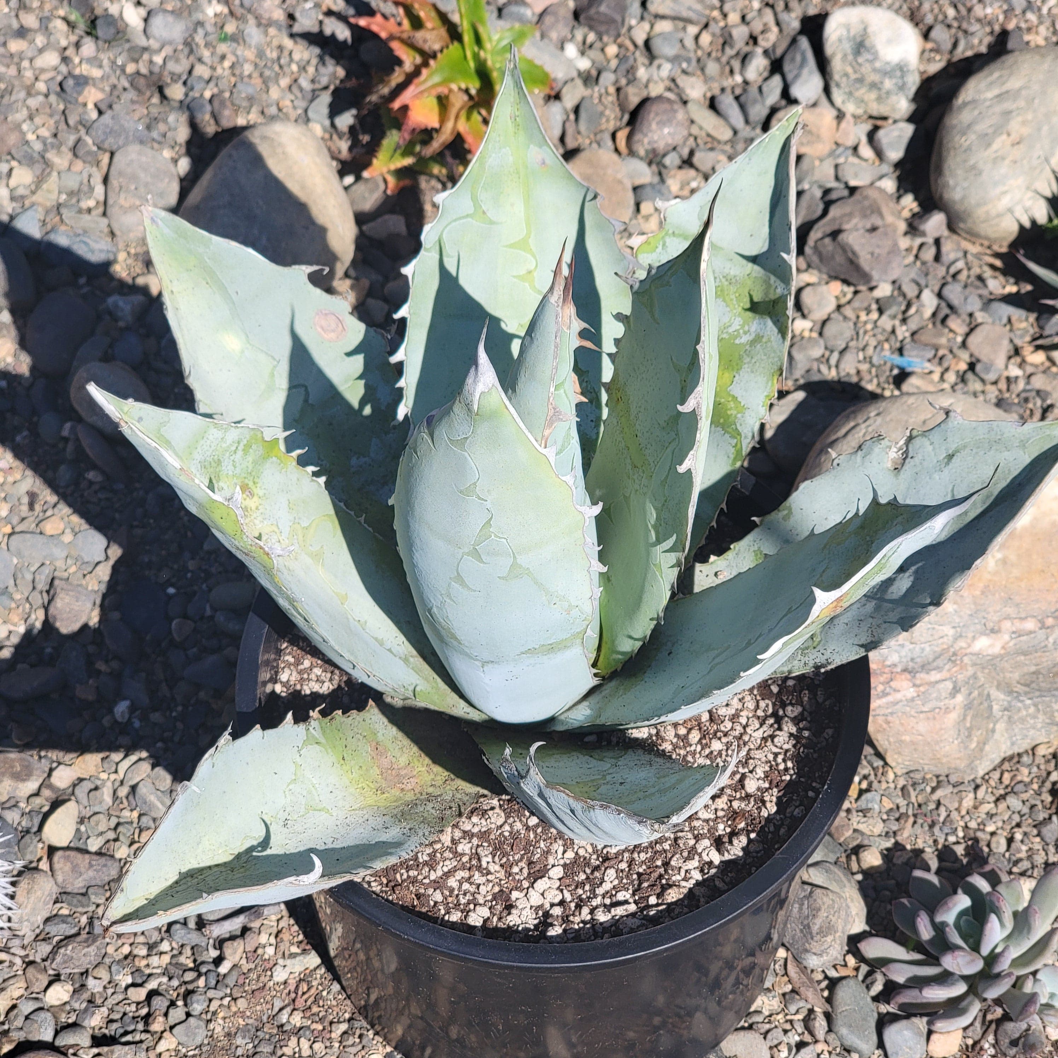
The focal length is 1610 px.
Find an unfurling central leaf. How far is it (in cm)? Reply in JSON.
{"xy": [498, 554], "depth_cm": 60.3}
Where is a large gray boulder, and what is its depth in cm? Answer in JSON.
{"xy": [277, 199], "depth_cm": 102.2}
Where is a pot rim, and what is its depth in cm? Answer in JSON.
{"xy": [621, 944], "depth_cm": 68.8}
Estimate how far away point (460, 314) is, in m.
0.704
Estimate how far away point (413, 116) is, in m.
1.068
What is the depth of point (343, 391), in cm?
73.2
